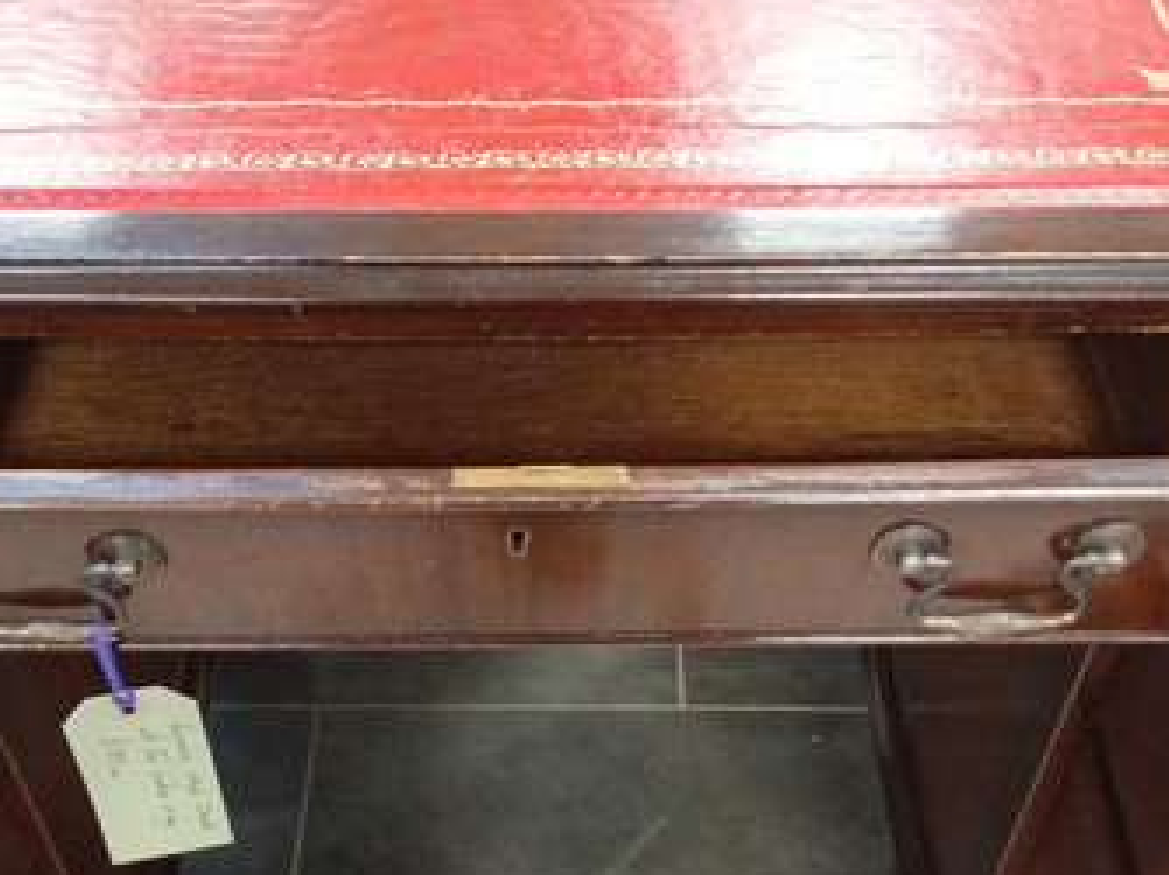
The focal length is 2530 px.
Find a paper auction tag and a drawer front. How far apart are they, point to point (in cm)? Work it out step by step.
Paper auction tag: at (148, 775), depth ≈ 100.4 cm
Drawer front: at (516, 519), depth ≈ 89.0 cm
Offset across the image ≈ 17.7 cm
Depth offset = 100.4 - 89.0 = 11.4 cm
Straight-line distance = sqrt(offset across the image^2 + depth offset^2) = sqrt(17.7^2 + 11.4^2) = 21.1 cm
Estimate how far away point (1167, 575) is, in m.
0.909
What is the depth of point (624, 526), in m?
0.894
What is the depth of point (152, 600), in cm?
91.9
